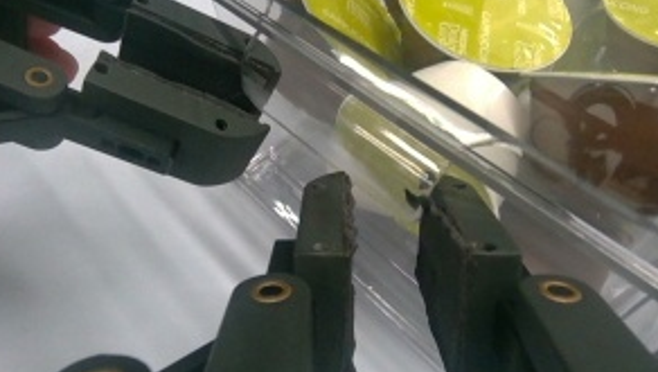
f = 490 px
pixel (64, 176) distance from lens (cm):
23.3
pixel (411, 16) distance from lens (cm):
12.1
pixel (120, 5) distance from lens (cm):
12.2
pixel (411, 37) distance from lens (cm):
12.3
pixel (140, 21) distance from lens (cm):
11.9
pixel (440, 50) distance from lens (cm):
11.4
